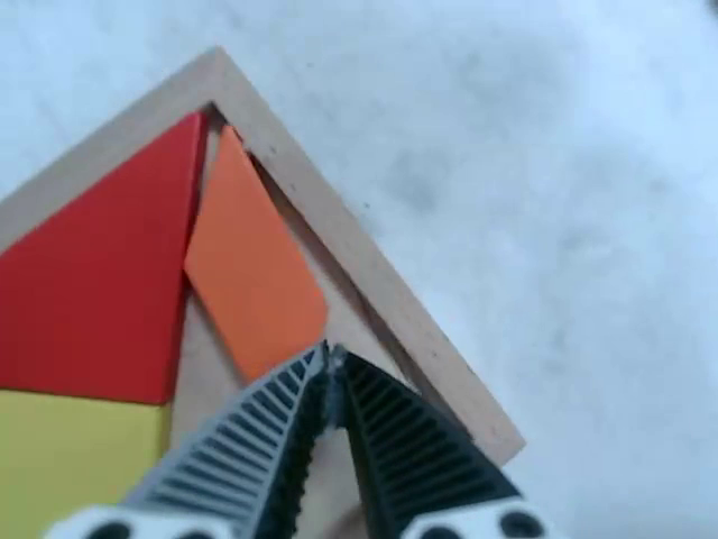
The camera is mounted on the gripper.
Query: The square wooden tray at (370,282): less than 70mm from camera? Answer in JSON.
Result: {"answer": false}
Query: How far does the red triangle at (102,282) lie from the point of view of this shot in mm? Answer in JSON.
Result: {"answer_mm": 110}
Query: Estimate how far from the lens the point at (526,200) is. (Unit: mm) Answer in JSON.
Result: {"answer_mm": 122}
